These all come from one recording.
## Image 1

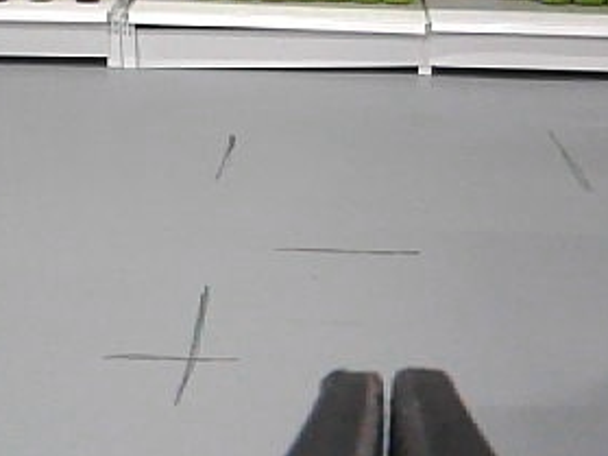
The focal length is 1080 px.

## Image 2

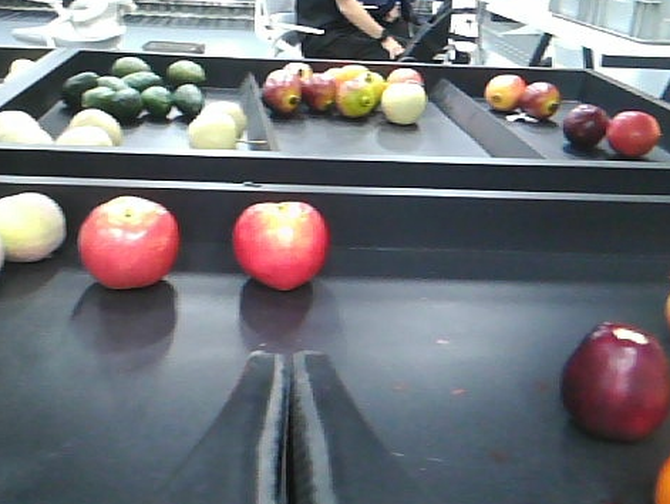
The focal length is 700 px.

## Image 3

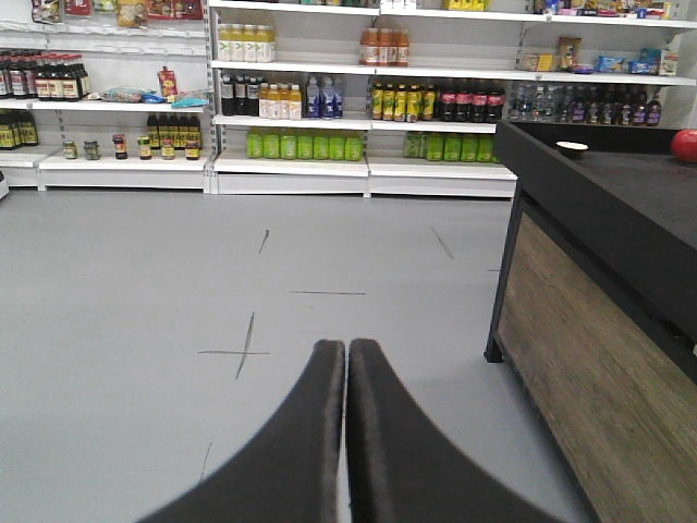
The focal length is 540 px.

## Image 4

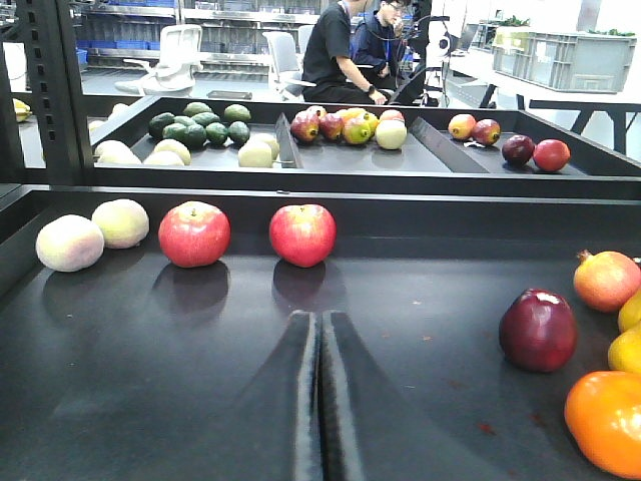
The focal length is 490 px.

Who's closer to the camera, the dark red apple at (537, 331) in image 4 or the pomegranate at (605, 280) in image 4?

The dark red apple

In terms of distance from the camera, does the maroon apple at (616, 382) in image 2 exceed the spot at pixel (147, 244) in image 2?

Nope

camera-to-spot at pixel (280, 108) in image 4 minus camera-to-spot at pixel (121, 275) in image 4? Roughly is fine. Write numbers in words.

Three feet

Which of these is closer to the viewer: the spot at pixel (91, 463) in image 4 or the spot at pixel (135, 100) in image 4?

The spot at pixel (91, 463) in image 4

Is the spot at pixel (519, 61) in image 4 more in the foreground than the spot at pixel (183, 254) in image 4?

Nope

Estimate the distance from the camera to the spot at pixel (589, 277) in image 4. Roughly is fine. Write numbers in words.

Two feet

